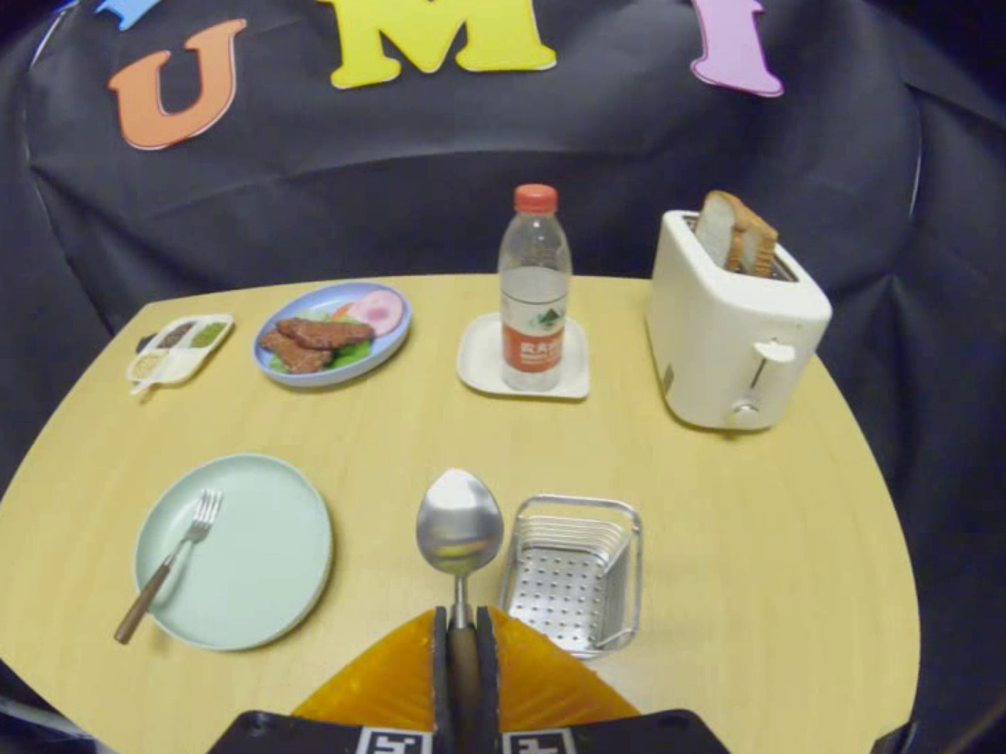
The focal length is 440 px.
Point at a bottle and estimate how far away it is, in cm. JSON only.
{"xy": [538, 249], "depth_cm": 31.0}
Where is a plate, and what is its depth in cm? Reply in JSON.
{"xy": [238, 595], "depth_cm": 30.5}
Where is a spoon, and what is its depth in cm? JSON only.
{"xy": [458, 510], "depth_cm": 17.0}
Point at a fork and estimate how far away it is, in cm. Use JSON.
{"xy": [208, 496], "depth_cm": 37.3}
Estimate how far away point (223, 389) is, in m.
0.499
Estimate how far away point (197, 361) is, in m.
0.522
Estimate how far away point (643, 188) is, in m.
0.558
